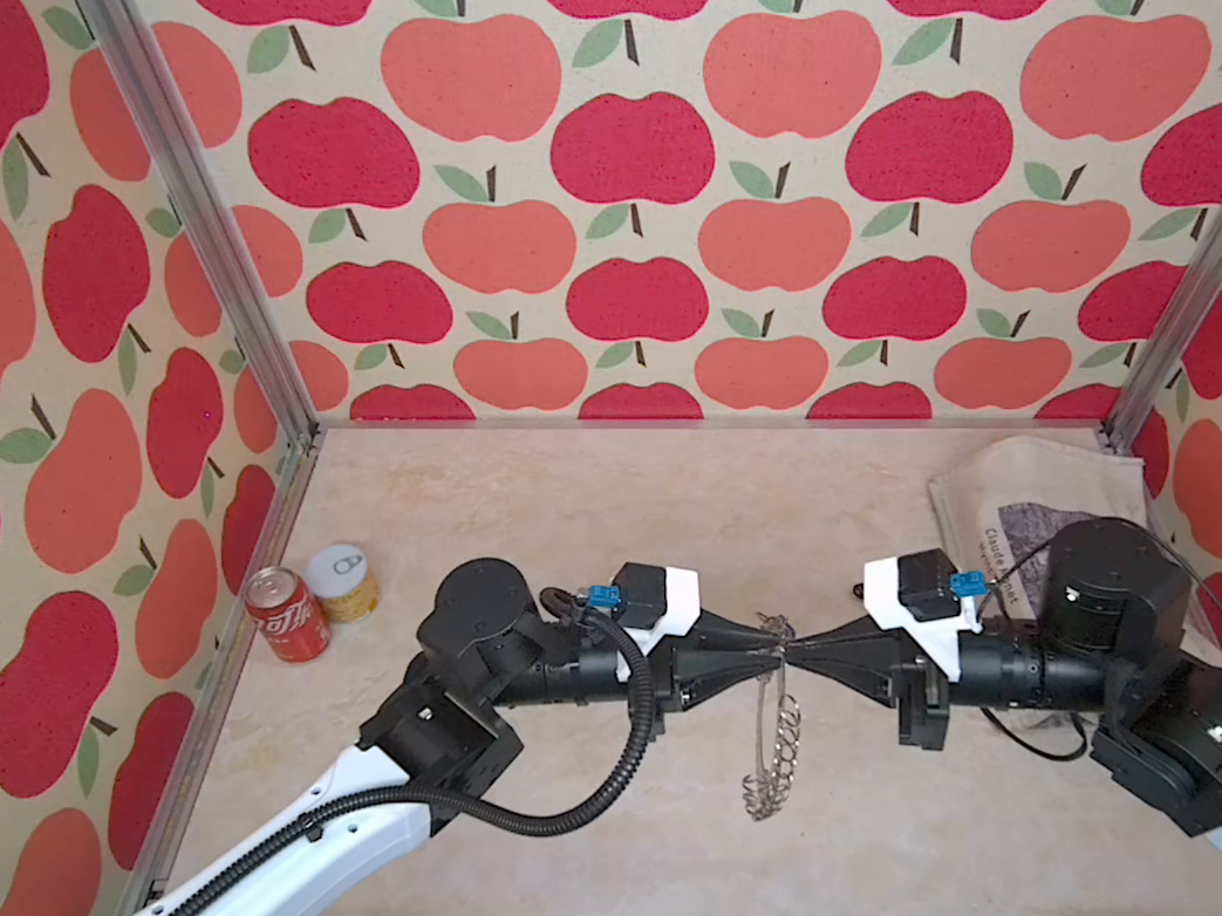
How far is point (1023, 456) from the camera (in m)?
1.077
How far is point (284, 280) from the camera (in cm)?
110.1
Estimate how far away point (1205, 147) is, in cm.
96.2
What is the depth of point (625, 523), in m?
1.131
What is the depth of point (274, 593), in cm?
92.9
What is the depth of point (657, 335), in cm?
117.9
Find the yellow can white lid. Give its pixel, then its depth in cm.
(340, 575), 101.2 cm
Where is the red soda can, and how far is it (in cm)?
(293, 621), 93.1 cm
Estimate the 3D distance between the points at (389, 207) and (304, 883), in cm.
81.7
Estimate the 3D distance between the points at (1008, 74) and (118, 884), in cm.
125.7
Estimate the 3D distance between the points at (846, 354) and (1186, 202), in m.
0.434
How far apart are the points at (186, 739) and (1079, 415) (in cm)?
124.0
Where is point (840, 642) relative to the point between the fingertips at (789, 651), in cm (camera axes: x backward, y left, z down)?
2.0, -3.1, -0.9
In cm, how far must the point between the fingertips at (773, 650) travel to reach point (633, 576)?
10.9
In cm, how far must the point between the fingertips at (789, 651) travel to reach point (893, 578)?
12.1
